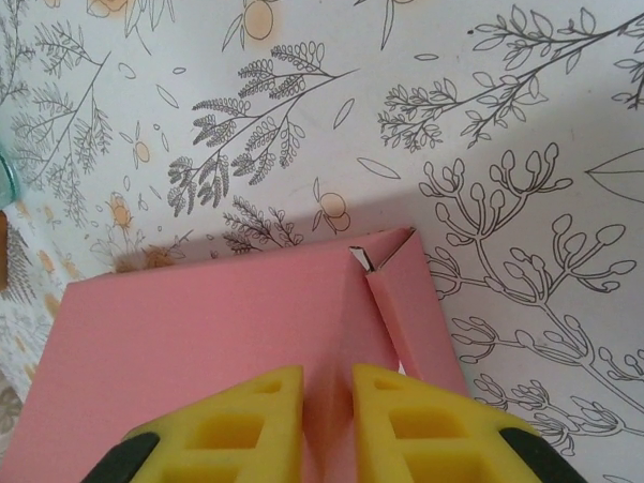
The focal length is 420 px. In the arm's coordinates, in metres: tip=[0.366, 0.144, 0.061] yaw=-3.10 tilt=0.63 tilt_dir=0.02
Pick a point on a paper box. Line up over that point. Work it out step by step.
Paper box: pixel (191, 333)
Where the gripper would land: (328, 383)
Error right in the picture ≈ -0.059 m
Error up in the picture ≈ -0.017 m (measured in the arm's xy plane; from this camera angle, the point appears above the landing spot)
Picture right, in the arm's axes = (cos(yaw), sin(yaw)) = (cos(-3.10), sin(-3.10)) = (-0.999, -0.042)
Picture up, in the arm's axes = (-sin(yaw), cos(yaw)) = (0.042, -0.999)
Move = error right × picture right + error up × picture up = -0.059 × (-0.999, -0.042) + (-0.017) × (0.042, -0.999) = (0.058, 0.019) m
Goal = tip + move = (0.366, 0.144) + (0.058, 0.019) = (0.424, 0.163) m
Distance to move = √(0.058² + 0.019²) = 0.061 m
Lined up already (within 0.02 m)? 0.061 ≥ 0.02, so no
